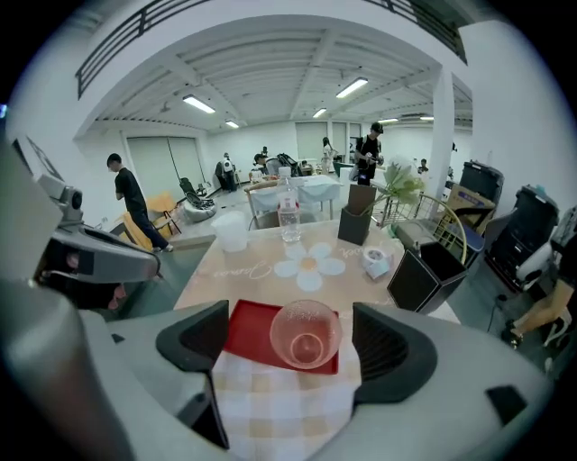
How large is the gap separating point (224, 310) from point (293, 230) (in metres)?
0.35

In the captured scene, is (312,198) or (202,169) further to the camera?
(202,169)

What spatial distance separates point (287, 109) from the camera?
331.5 cm

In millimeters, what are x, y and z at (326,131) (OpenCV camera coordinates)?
(1461, -3966, 4372)

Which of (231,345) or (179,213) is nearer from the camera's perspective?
(231,345)

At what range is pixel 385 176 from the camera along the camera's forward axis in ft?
1.04

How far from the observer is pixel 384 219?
1.56 meters

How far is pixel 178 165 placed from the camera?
10.341ft

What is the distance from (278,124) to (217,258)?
17.910 feet

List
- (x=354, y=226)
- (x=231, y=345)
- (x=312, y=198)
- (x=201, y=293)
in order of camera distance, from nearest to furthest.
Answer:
(x=231, y=345) → (x=201, y=293) → (x=354, y=226) → (x=312, y=198)

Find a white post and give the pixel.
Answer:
[441,125]

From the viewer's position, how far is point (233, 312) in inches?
9.22

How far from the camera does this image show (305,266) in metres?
0.34

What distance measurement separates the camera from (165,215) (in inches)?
91.14

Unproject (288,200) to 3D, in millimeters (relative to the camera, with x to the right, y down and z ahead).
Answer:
(-2, -91, 355)

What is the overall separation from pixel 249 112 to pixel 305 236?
485.5 centimetres

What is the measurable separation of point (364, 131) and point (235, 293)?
6647mm

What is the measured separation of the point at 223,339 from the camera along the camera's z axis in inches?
2.64
